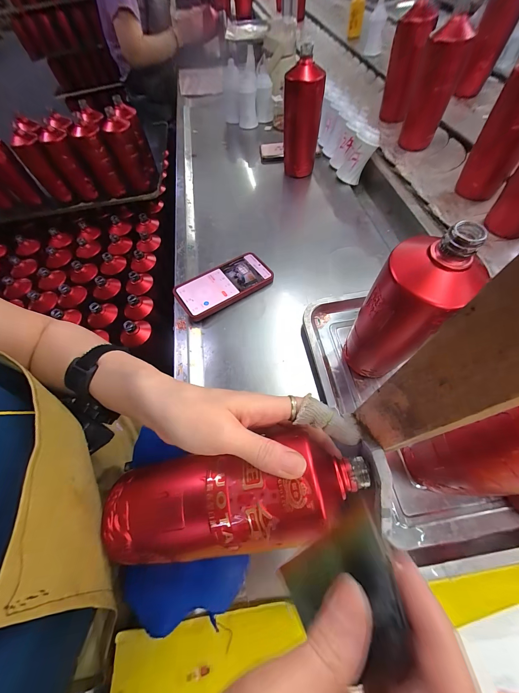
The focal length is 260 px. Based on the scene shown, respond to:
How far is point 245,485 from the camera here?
186 mm

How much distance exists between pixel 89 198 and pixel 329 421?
1062mm

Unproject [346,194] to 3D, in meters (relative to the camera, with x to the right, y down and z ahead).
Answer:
(0.215, -0.377, 0.632)

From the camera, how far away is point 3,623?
129 millimetres

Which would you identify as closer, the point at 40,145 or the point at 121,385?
the point at 121,385

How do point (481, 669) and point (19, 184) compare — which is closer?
point (481, 669)

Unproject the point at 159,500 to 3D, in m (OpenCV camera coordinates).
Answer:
(-0.080, 0.124, 0.206)

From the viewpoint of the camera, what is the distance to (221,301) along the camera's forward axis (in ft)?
1.409

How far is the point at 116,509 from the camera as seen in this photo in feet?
0.671

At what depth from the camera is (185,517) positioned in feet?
0.652

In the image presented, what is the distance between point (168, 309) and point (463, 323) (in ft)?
2.478

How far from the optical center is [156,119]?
1.121m

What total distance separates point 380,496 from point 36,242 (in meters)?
1.147

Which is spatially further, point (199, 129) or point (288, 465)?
point (199, 129)

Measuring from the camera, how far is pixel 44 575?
152 millimetres

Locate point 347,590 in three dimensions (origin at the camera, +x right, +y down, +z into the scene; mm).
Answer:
(42, 117, 123)

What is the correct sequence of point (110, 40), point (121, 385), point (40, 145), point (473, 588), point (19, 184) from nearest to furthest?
point (121, 385)
point (473, 588)
point (40, 145)
point (19, 184)
point (110, 40)

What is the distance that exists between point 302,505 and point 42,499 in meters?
0.168

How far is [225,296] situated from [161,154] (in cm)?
96.6

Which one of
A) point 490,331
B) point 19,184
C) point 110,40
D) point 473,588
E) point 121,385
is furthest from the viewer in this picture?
point 110,40

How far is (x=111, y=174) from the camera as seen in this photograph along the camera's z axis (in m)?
0.806

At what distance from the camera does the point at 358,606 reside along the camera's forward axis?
0.118 m

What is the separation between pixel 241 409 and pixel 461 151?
0.834m
